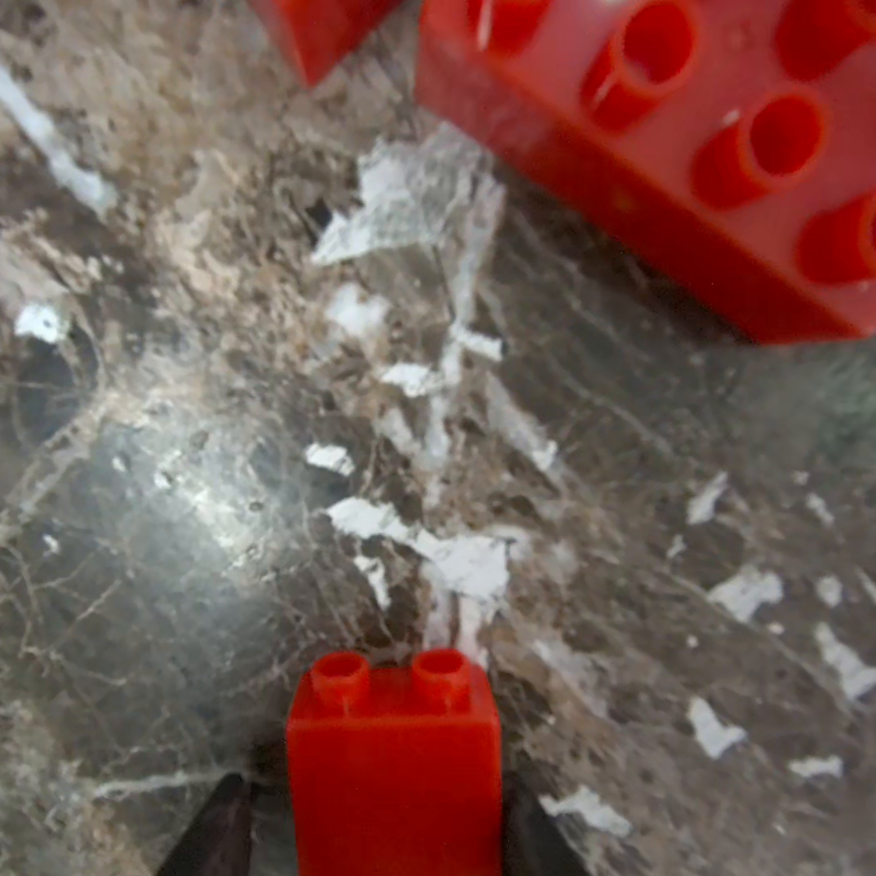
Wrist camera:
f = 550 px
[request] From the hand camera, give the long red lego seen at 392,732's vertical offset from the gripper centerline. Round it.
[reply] Up 2 cm.
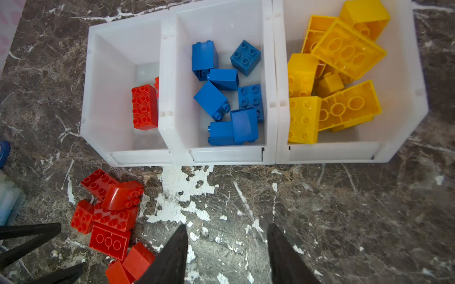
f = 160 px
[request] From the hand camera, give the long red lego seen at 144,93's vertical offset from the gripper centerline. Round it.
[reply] Up 4 cm.
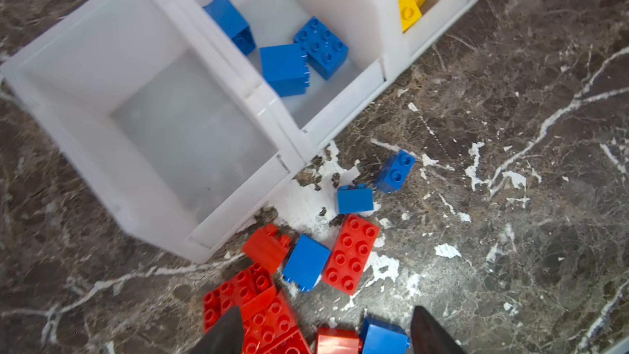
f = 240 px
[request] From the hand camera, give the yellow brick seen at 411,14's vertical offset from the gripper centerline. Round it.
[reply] Up 12 cm.
